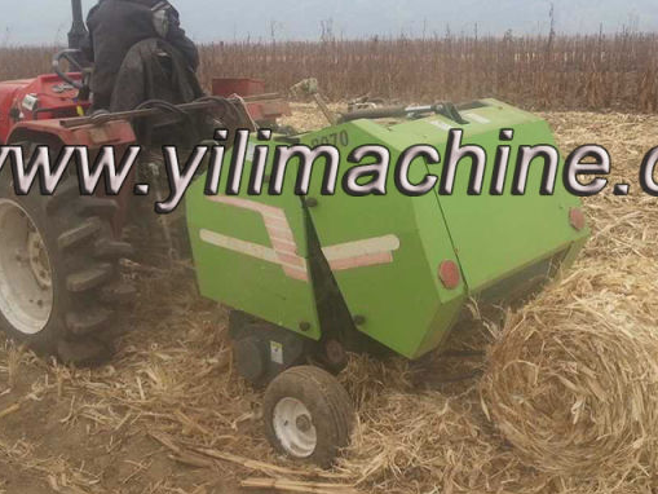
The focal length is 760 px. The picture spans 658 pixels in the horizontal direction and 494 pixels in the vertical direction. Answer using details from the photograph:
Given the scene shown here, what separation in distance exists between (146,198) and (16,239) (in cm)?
95

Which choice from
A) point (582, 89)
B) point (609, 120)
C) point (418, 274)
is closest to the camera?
point (418, 274)

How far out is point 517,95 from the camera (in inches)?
538

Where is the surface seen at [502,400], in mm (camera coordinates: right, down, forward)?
(694, 610, 3035)

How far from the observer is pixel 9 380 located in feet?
14.0

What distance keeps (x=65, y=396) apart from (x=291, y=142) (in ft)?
6.14

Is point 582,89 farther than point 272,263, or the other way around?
point 582,89

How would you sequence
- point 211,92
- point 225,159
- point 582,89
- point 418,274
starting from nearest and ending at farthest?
point 418,274
point 225,159
point 211,92
point 582,89

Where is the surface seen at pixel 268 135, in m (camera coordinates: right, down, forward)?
(-0.28, -0.52, 3.53)

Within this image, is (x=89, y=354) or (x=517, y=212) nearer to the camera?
(x=517, y=212)

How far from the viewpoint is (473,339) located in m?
3.67

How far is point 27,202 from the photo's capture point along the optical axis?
162 inches

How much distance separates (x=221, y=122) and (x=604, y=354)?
2.63 m

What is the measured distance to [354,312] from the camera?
10.5ft

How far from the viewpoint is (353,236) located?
309cm

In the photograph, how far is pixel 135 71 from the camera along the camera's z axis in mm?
4108

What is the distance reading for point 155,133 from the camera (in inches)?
170

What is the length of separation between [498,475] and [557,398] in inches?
15.6

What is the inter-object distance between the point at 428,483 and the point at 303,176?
52.3 inches

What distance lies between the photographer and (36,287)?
4644 millimetres

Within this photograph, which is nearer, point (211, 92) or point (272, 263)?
point (272, 263)

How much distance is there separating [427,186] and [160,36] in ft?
7.00

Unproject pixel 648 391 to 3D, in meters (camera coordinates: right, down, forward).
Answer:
(1.15, 0.52, 2.70)
